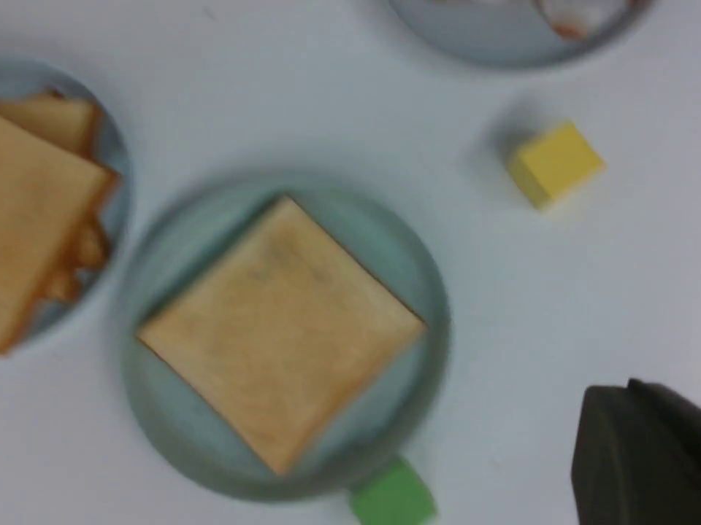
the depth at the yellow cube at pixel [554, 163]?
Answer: 13.9 inches
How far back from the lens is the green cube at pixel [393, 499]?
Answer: 13.2 inches
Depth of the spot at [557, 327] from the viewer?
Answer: 14.8 inches
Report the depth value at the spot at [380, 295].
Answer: 14.4 inches
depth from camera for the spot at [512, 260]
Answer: 15.0 inches
